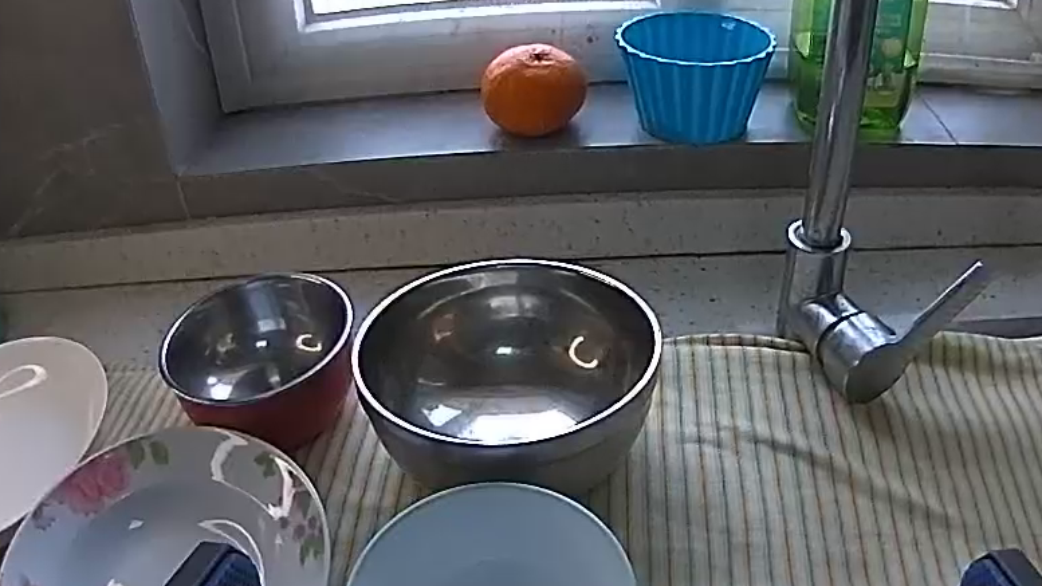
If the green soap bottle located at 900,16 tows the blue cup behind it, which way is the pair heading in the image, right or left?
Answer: Right
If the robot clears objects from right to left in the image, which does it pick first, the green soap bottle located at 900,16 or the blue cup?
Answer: The green soap bottle
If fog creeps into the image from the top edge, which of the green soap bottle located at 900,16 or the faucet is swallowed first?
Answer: The green soap bottle
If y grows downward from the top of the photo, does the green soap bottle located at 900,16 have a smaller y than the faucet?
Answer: Yes
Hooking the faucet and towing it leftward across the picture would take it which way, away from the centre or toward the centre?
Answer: Toward the centre
